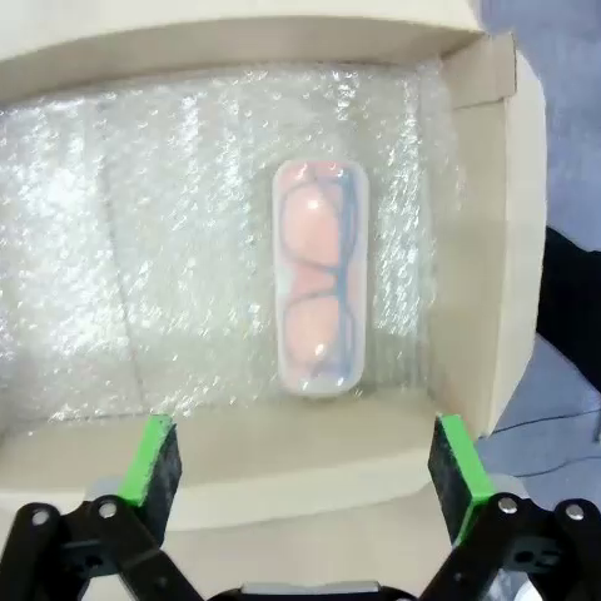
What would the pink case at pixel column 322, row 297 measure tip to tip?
It's 15.6cm long.

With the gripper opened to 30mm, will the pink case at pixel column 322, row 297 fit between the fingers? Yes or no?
no

